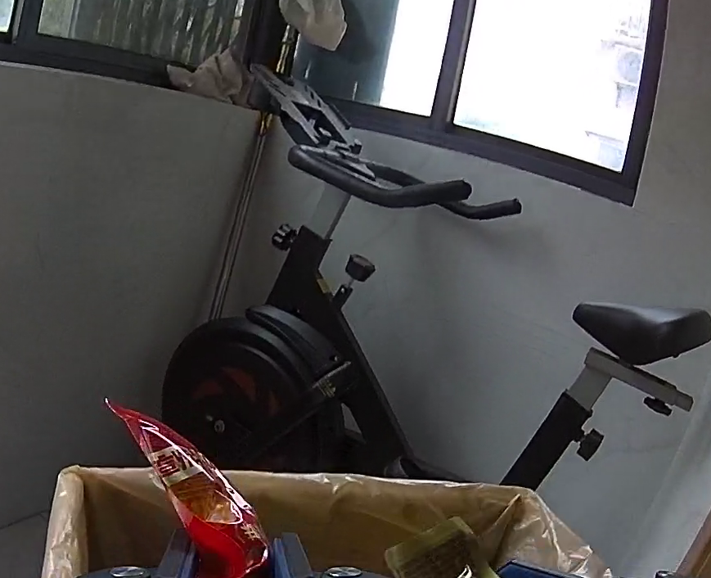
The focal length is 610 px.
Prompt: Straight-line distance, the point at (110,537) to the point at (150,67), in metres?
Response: 1.369 metres

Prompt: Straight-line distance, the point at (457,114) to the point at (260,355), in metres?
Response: 0.847 metres

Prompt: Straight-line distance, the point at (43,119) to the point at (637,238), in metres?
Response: 1.206 metres

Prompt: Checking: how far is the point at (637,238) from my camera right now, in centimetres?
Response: 121.2 centimetres

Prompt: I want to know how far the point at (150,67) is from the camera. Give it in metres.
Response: 1.417 metres

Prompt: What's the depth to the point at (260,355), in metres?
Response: 1.325 metres

